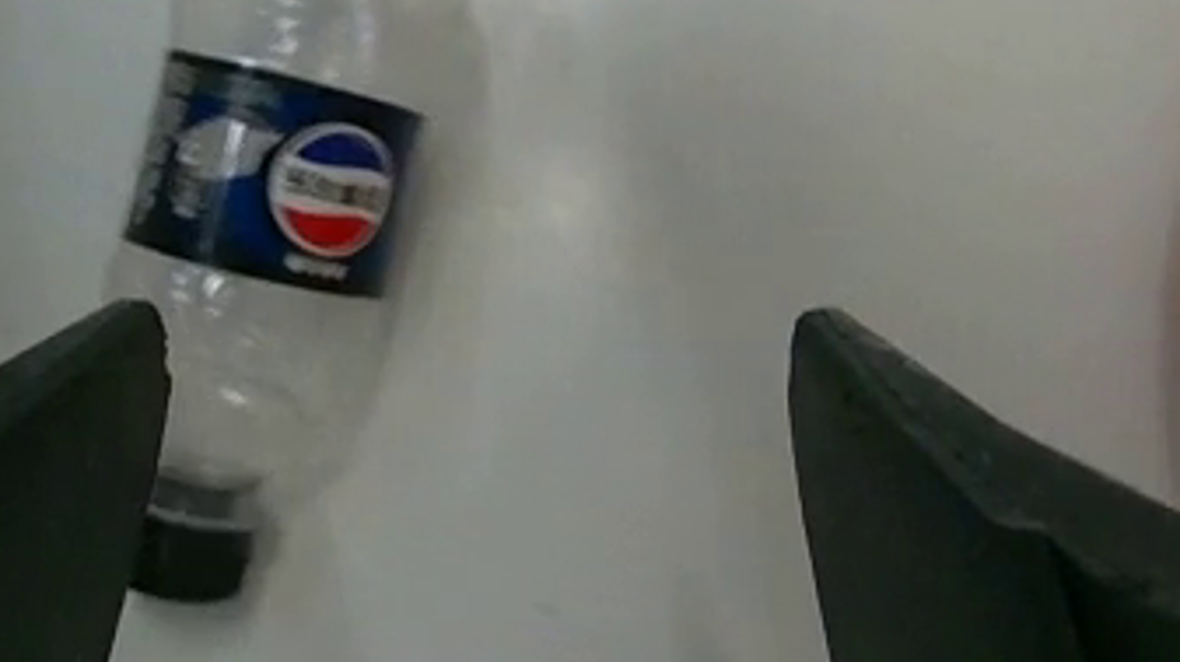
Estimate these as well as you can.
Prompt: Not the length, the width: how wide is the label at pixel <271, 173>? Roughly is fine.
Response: about 52 millimetres

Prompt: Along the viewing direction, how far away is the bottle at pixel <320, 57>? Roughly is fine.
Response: about 278 millimetres

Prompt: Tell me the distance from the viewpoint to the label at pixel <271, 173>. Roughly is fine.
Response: about 272 millimetres

